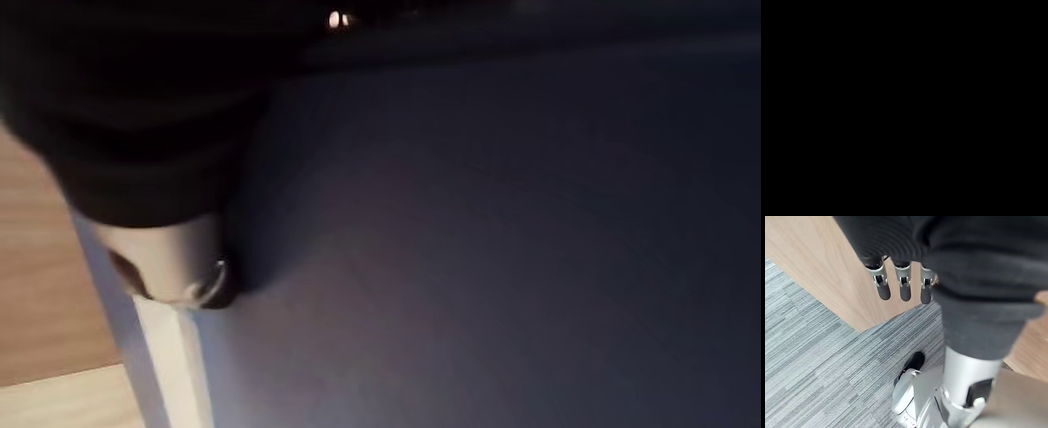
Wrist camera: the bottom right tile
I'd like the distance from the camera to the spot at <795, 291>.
Looks like 67 cm.
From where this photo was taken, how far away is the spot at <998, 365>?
It's 7 cm away.
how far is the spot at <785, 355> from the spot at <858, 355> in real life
Around 30 cm, point to point.
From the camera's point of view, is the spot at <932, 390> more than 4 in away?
Yes
